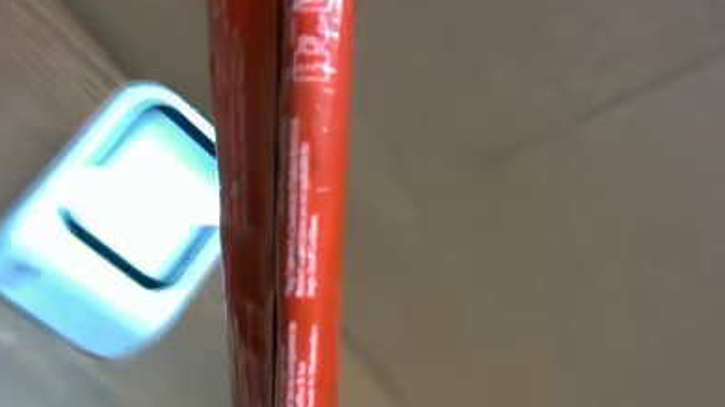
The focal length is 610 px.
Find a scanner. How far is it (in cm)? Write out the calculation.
Location: (114, 223)
Edge pixels: (52, 165), (198, 289)
Size in the image = √((198 - 52)² + (289 - 165)²) = 192 px
True size ≈ 9.2 cm
Distance from the camera = focal length · true size / size in the image = 610 · 9.2 / 192 = 29.2 cm
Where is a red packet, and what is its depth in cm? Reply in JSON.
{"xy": [281, 175], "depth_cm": 7.8}
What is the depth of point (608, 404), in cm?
37.5
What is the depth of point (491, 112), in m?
0.303
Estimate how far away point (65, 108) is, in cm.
37.2
